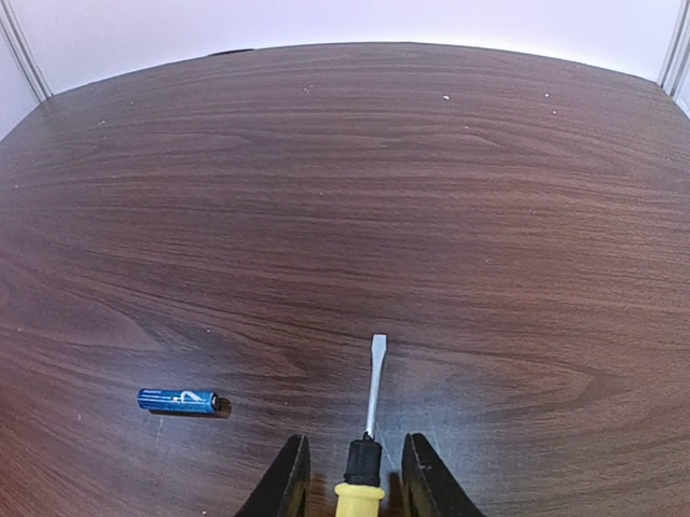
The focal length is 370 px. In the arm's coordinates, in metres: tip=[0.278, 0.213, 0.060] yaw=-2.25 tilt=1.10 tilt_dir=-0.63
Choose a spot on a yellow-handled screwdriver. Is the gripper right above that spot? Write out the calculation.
Yellow-handled screwdriver: at (360, 494)
Where the gripper would land: (357, 453)
Gap right in the image: about 0.001 m
Gap up in the image: about -0.012 m
Image right, in the arm's axes = (cos(yaw), sin(yaw)) = (cos(-2.25), sin(-2.25)) = (-0.628, -0.778)
Image up, in the arm's axes = (-sin(yaw), cos(yaw)) = (0.778, -0.628)
Move = gap right * image right + gap up * image up = 0.001 * (-0.628, -0.778) + (-0.012) * (0.778, -0.628) = (-0.010, 0.007) m
Goal = tip + move = (0.278, 0.213) + (-0.010, 0.007) = (0.268, 0.220) m
Distance to move = sqrt((-0.010)^2 + 0.007^2) = 0.012 m
Lined up (within 0.02 m)? 0.012 < 0.02, so yes
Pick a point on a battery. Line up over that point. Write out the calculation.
Battery: at (176, 401)
Where the gripper would land: (357, 453)
Gap right in the image: about -0.090 m
Gap up in the image: about 0.027 m
Image right, in the arm's axes = (cos(yaw), sin(yaw)) = (cos(-2.25), sin(-2.25)) = (-0.628, -0.778)
Image up, in the arm's axes = (-sin(yaw), cos(yaw)) = (0.778, -0.628)
Move = gap right * image right + gap up * image up = -0.090 * (-0.628, -0.778) + 0.027 * (0.778, -0.628) = (0.078, 0.053) m
Goal = tip + move = (0.278, 0.213) + (0.078, 0.053) = (0.356, 0.266) m
Distance to move = sqrt(0.078^2 + 0.053^2) = 0.094 m
Lined up to begin with (within 0.02 m)? 0.094 >= 0.02, so no
